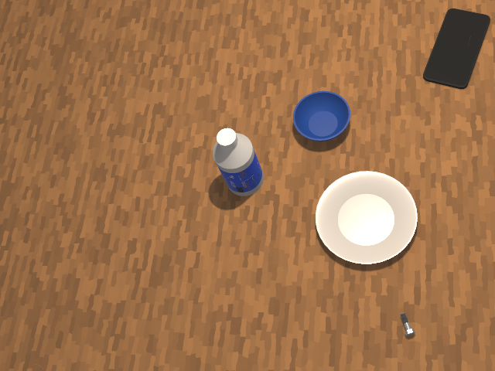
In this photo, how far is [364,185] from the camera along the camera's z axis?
1.074 meters

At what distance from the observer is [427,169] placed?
1.076 m

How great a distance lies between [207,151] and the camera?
46.07 inches

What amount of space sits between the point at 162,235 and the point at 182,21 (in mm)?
446

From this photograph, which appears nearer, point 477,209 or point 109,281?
point 477,209

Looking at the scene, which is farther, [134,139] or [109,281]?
[134,139]

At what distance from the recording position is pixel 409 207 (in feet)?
3.409

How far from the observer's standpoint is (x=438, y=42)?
1.165 metres

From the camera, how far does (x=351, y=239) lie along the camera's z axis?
1.046 m

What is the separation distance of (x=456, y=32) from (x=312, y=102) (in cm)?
28.3

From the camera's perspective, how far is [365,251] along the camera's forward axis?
102.8 cm

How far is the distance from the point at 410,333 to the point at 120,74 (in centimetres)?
71.4

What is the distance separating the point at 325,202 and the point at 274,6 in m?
0.429

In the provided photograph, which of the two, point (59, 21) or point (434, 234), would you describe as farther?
point (59, 21)

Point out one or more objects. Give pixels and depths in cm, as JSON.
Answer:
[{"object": "bowl", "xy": [322, 116], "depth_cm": 115.1}, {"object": "bolt", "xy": [407, 325], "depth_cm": 96.8}]

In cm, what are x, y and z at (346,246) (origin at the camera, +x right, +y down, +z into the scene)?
(15.4, 9.5, 103.6)

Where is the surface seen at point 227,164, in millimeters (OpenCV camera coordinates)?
(-31, -33, 1026)

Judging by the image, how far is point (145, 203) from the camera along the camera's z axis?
1149 millimetres
